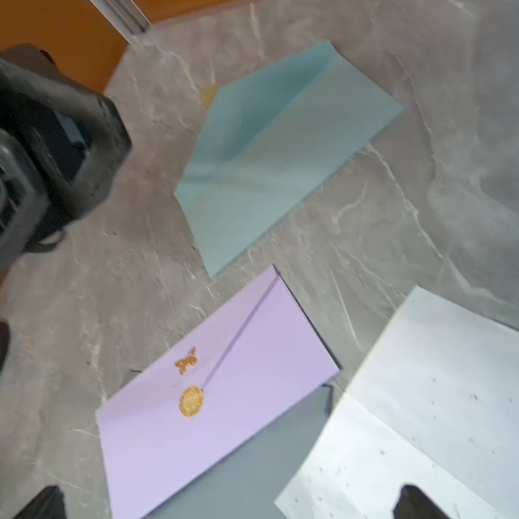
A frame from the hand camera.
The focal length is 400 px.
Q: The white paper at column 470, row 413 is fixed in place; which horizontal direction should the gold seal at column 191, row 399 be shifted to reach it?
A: right
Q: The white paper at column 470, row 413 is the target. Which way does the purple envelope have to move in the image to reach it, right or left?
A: right
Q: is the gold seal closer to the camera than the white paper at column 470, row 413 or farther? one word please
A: farther
